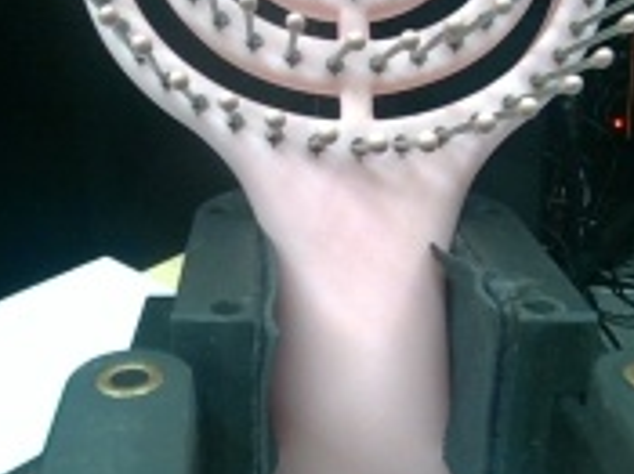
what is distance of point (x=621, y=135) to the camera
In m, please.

Measured from the camera, point (x=621, y=135) is 1.83m away.

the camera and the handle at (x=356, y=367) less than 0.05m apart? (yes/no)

no

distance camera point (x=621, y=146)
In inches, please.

The estimated depth of point (x=621, y=146) from the camera is 72in.

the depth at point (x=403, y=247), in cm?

Measured from the camera, point (x=403, y=247) is 9cm away.

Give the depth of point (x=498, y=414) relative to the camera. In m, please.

Point (x=498, y=414) appears at a camera distance of 0.08m.

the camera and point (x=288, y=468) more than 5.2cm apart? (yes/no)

yes

